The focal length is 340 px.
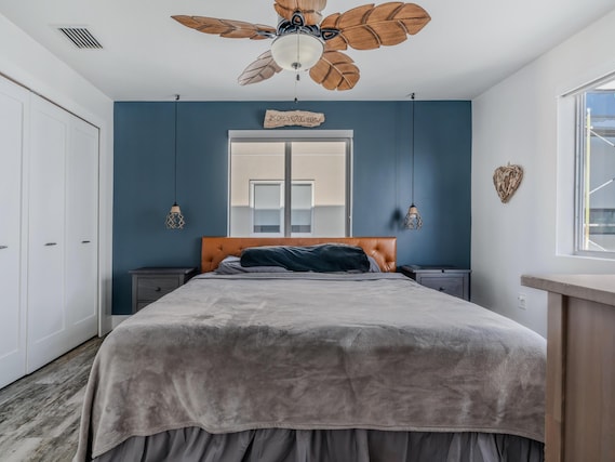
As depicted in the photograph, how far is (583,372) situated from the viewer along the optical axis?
58 cm

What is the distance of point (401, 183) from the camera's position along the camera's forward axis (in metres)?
3.68

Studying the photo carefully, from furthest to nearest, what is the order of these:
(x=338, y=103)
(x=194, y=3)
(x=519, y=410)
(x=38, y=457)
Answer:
1. (x=338, y=103)
2. (x=194, y=3)
3. (x=38, y=457)
4. (x=519, y=410)

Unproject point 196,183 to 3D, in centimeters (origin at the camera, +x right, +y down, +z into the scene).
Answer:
(-122, -52, 367)

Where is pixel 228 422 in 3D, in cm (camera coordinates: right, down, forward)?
(-31, 74, 131)

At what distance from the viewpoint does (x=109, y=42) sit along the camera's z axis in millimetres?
2540

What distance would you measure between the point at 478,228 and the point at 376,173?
124 centimetres

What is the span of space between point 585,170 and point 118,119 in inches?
172

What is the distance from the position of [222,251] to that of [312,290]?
163 cm

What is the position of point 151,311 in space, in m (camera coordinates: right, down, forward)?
(-0.78, 0.40, 1.68)

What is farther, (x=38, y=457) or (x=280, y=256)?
(x=280, y=256)

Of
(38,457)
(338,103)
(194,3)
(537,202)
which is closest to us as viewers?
(38,457)

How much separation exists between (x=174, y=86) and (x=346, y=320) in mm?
2919

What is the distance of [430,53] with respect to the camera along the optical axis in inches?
105

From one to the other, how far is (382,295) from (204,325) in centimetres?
112

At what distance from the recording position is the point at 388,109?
12.1ft

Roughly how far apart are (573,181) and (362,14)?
211 centimetres

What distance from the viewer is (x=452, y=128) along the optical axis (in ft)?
12.1

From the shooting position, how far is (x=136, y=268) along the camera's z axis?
3.60m

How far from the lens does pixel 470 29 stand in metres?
2.34

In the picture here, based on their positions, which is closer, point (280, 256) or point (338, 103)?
point (280, 256)

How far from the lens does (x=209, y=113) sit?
12.1 ft

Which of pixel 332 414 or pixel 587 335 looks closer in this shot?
pixel 587 335
